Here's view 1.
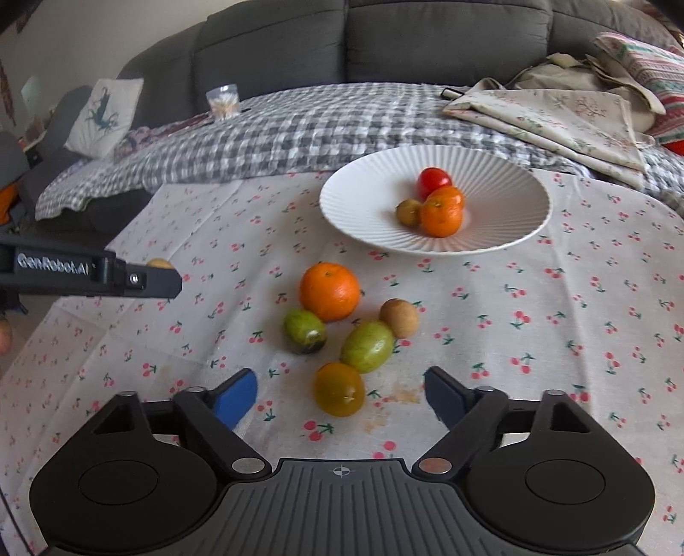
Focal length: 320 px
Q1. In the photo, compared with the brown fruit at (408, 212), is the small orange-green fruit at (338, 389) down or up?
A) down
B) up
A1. A)

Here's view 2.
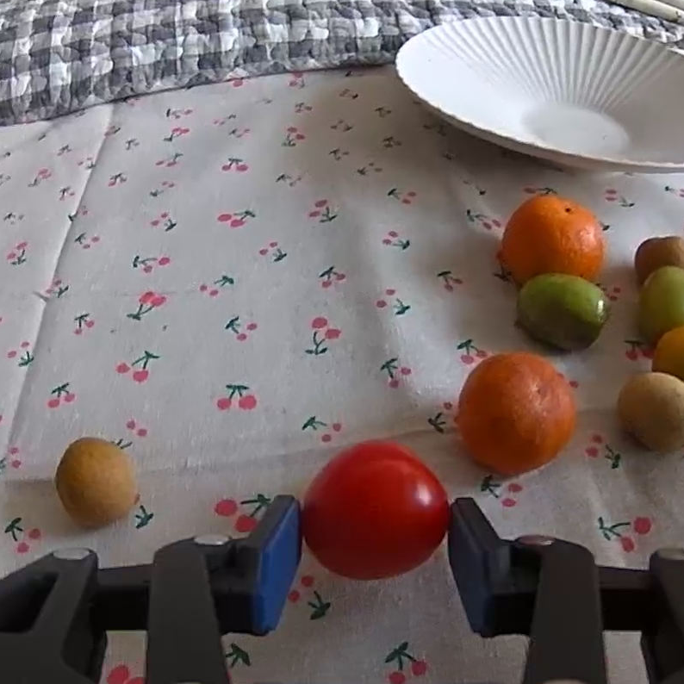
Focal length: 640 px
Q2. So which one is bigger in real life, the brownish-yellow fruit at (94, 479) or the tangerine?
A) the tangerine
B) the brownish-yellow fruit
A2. A)

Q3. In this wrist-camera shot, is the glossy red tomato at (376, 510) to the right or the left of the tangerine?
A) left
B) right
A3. A)

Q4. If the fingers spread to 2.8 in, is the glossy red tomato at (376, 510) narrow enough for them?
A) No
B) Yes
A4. B)

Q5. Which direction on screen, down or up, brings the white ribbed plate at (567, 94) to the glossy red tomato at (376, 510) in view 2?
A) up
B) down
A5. B)

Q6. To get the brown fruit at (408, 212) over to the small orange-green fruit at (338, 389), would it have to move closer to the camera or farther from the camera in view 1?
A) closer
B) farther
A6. A)

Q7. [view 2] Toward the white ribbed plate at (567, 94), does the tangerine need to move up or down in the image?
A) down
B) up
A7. B)

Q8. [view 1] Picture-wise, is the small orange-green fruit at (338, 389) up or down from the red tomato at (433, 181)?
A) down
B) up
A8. A)

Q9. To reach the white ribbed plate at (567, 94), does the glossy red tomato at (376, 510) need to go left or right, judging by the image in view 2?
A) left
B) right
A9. B)

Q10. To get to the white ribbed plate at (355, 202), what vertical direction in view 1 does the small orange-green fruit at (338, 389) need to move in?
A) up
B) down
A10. A)

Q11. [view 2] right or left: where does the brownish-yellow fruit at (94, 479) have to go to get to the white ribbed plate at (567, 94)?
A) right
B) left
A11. A)

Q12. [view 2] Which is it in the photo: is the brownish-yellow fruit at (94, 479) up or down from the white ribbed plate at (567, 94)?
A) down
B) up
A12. A)

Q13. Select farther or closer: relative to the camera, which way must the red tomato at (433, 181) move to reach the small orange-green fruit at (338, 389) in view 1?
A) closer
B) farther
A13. A)

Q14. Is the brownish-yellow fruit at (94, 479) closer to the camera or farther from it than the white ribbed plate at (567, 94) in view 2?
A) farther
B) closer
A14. B)

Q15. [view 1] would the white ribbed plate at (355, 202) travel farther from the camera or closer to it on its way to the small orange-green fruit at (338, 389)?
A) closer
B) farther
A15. A)

